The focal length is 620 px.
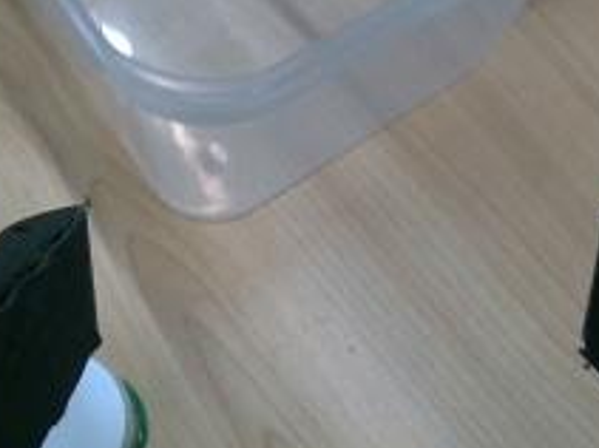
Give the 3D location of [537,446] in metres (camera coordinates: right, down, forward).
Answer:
(0.086, 0.080, 0.228)

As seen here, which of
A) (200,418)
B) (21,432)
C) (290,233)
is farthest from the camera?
(290,233)

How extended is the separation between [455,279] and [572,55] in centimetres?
13.1

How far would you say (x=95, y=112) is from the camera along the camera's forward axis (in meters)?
0.25

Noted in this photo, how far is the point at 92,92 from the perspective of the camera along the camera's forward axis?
25.8cm

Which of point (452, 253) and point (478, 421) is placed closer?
point (478, 421)

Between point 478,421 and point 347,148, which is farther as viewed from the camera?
point 347,148

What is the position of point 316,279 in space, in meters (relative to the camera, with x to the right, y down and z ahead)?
(0.006, 0.021, 0.241)

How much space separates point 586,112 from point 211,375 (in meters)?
0.20

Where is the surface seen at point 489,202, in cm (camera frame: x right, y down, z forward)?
(8.0, -0.9, 26.0)

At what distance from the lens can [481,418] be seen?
0.752 feet

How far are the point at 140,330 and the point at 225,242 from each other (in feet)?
0.15

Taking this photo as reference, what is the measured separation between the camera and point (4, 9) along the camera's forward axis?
0.875 ft

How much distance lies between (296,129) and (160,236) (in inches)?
2.77

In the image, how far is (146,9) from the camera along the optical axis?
274mm

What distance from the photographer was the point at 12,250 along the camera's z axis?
81 mm

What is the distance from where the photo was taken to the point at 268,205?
9.82 inches

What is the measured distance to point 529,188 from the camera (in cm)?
26.5

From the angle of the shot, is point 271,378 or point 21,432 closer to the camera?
point 21,432

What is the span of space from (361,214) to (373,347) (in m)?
0.05

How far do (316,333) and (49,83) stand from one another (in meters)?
0.15

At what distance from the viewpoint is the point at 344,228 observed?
0.25 metres

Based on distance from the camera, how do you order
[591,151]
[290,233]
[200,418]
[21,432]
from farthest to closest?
[591,151]
[290,233]
[200,418]
[21,432]
